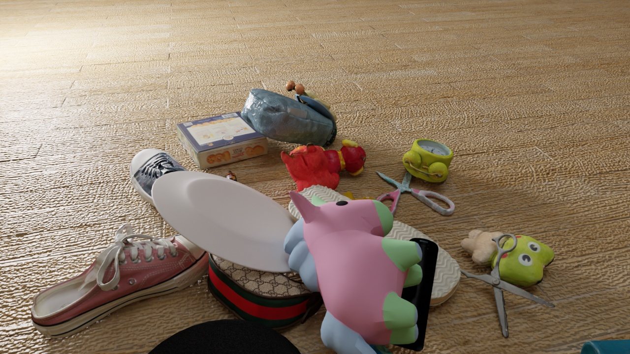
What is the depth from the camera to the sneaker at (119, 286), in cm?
58.3
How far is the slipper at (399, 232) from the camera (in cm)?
64.8
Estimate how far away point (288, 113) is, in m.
0.845
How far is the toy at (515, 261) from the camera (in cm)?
64.0
